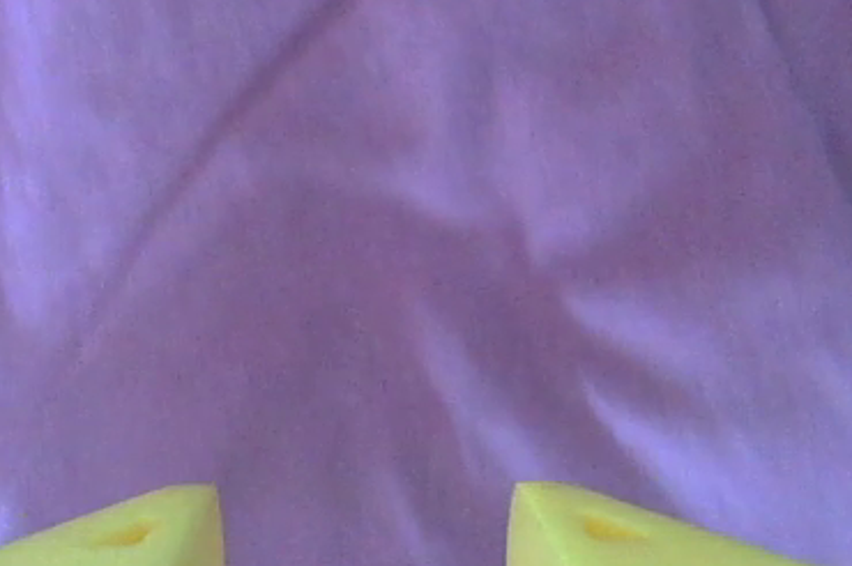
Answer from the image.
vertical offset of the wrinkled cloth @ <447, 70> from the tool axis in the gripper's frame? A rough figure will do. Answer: The gripper should go 0.03 m up.
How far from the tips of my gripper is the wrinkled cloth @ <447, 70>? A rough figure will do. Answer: Looks like 0.07 m.
